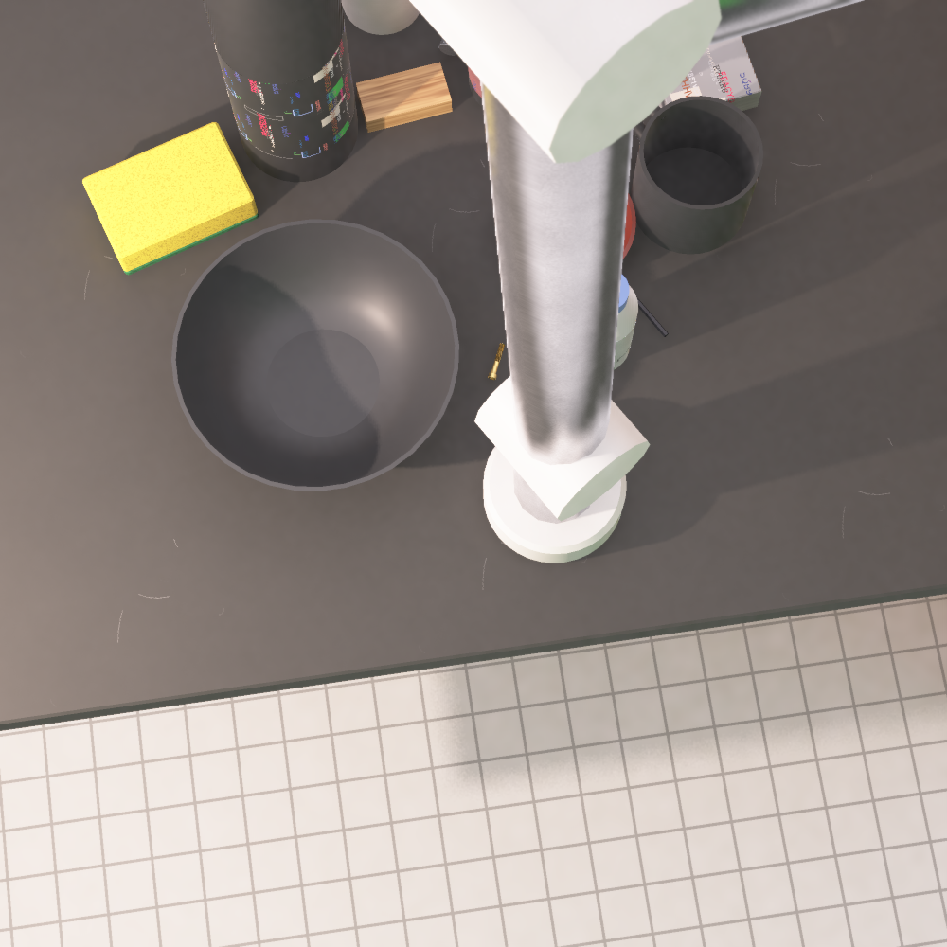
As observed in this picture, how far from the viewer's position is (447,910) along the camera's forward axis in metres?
1.99

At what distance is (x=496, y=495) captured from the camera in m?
1.31

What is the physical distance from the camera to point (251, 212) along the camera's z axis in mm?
1392

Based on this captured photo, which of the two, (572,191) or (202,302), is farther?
(202,302)

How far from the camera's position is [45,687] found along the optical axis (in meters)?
1.31

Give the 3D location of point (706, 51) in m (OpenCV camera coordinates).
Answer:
(0.172, -0.311, 1.413)

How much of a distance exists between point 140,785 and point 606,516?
2.934ft

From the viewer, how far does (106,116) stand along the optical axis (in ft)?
4.69

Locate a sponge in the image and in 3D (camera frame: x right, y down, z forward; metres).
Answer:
(171, 198), at (-0.216, -0.197, 1.374)

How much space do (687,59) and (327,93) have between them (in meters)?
0.68

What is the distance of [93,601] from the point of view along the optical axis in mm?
1330

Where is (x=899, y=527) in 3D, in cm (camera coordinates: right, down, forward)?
(29.8, 3.7, 134.2)

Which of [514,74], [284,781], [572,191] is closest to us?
[514,74]

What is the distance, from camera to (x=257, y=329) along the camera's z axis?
1.37 metres

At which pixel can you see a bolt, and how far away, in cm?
(496, 363), 137.1 cm

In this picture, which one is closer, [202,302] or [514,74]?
[514,74]

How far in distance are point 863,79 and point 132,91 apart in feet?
1.79

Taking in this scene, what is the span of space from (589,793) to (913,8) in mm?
918

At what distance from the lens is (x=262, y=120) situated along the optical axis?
132.3 cm
